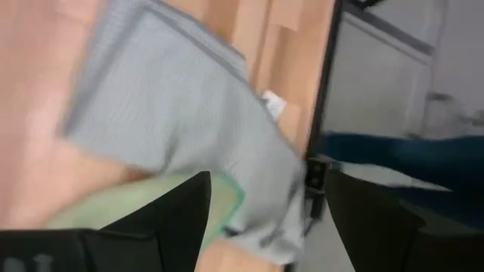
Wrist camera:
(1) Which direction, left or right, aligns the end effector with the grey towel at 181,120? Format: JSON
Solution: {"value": "left"}
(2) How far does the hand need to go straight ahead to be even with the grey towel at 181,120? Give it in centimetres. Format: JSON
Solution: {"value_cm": 18.2}
